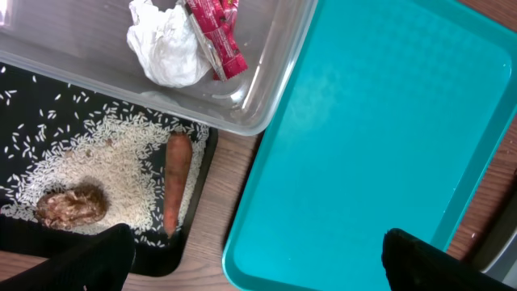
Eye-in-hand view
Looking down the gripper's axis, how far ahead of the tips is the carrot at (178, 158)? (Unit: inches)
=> About 7 inches
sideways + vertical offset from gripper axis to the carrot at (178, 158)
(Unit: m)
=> Left 0.08 meters, then down 0.06 meters
